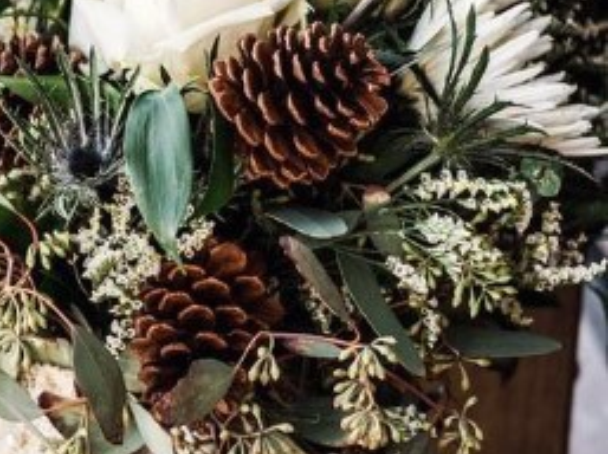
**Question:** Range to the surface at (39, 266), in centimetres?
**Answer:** 92.1 centimetres

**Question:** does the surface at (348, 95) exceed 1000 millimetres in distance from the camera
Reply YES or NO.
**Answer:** NO

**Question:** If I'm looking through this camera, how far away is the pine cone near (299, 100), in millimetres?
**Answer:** 867 millimetres

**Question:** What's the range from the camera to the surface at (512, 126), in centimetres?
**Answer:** 91.3 centimetres

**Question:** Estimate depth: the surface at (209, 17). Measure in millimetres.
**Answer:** 894 millimetres

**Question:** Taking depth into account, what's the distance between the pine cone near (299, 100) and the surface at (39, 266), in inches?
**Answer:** 4.7 inches

